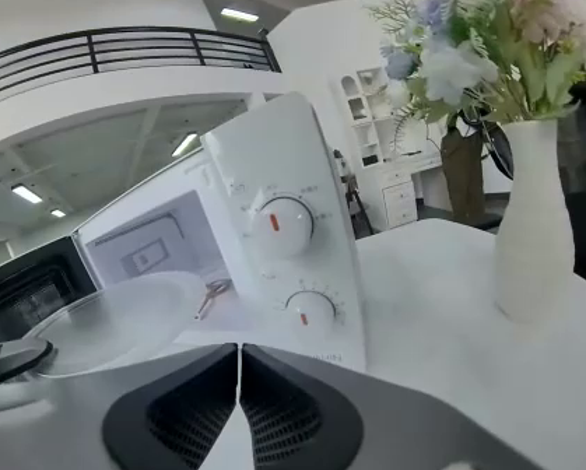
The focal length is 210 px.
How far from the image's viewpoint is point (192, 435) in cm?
5.7

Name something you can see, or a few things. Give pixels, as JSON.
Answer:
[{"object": "plate", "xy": [112, 316]}]

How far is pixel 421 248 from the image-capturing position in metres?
0.397

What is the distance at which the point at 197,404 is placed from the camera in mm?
63

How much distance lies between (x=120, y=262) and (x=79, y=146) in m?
2.938

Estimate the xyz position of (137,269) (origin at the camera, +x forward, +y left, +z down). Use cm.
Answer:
(37.6, 33.6, 7.4)

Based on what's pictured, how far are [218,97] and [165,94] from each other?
0.772 m

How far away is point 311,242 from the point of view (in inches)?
5.75

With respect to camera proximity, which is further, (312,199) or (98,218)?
(98,218)

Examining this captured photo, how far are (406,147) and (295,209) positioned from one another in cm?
296.4

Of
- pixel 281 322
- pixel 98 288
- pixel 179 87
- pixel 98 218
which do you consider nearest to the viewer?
pixel 281 322

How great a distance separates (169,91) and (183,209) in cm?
234.5

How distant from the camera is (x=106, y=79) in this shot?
1.340 metres

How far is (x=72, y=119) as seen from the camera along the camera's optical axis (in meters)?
1.237

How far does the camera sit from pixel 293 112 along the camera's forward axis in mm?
119

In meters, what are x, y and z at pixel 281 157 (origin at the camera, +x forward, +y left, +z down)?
(0.129, 0.006, -0.049)

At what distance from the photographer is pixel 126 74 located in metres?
1.478

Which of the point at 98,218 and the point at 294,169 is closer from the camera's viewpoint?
the point at 294,169
